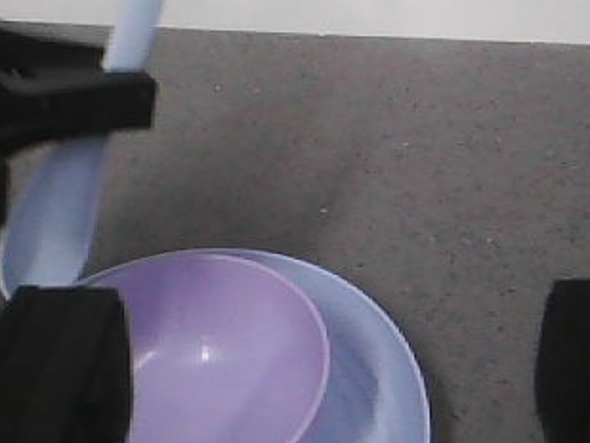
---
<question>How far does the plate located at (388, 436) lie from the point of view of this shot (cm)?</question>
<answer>About 42.8 cm.</answer>
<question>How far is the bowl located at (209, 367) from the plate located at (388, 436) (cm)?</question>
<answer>About 9.6 cm.</answer>
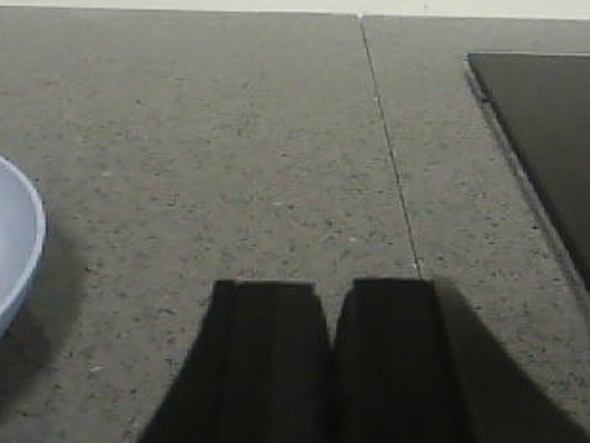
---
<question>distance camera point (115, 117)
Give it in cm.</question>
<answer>About 49.0 cm.</answer>
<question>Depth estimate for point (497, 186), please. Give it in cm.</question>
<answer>About 43.0 cm.</answer>
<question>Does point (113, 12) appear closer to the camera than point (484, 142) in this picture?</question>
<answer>Nope.</answer>
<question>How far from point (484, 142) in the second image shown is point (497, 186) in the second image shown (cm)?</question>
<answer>About 5.0 cm.</answer>
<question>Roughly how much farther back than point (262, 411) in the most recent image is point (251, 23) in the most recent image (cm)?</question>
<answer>About 55.4 cm.</answer>
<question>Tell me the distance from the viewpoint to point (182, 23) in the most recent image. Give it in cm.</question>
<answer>About 63.9 cm.</answer>
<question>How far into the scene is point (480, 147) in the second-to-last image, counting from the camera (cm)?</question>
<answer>About 61.0 cm.</answer>
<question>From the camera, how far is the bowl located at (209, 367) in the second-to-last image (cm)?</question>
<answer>About 47.2 cm.</answer>
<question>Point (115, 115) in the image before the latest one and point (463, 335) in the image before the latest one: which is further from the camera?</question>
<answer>Point (463, 335) in the image before the latest one.</answer>
